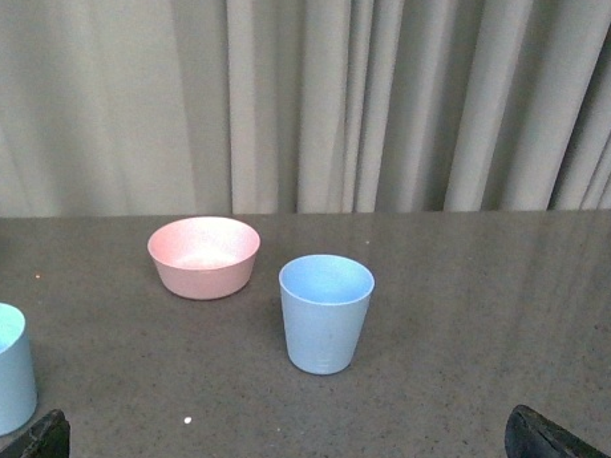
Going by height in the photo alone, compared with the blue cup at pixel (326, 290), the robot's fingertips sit lower.
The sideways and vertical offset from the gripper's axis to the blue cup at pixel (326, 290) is 6.6cm to the right and 15.9cm down.
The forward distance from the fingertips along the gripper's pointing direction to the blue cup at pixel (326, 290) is 34.4cm.
